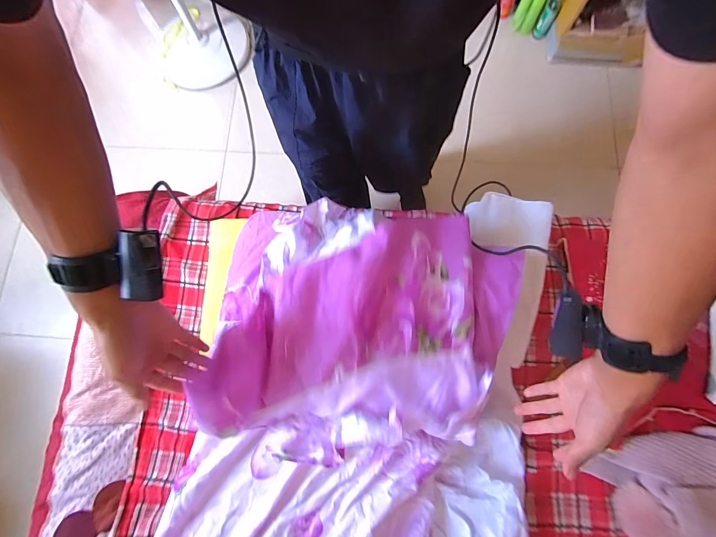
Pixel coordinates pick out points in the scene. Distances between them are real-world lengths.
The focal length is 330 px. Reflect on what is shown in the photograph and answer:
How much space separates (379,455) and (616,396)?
424mm

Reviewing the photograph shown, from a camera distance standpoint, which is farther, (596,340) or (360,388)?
(360,388)

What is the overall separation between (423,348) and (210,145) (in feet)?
4.455

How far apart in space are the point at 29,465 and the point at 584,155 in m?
2.558

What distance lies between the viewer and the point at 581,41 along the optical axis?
1365mm

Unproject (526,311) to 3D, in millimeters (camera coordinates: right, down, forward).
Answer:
(330, 84, 658)

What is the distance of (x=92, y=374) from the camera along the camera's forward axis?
716 mm

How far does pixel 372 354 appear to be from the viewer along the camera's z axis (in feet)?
1.659

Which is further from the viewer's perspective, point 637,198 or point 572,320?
point 572,320

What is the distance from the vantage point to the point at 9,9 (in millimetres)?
214

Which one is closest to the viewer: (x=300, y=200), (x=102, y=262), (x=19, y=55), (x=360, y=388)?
(x=19, y=55)

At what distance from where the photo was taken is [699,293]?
0.250m

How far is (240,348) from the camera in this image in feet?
1.544

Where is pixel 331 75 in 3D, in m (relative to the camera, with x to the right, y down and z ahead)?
(-0.037, -0.277, 0.482)

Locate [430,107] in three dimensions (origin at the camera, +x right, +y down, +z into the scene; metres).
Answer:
(0.124, -0.275, 0.574)

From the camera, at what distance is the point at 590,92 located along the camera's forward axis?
1444 millimetres

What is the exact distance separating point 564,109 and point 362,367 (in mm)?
1591

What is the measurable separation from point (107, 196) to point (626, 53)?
187.6 cm

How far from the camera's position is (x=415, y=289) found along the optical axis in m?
0.519

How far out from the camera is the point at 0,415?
1232 mm

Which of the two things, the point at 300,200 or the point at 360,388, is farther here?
the point at 300,200

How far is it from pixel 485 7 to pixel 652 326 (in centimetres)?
28.7

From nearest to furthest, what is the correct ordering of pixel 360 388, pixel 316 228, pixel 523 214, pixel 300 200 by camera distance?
pixel 360 388, pixel 316 228, pixel 523 214, pixel 300 200
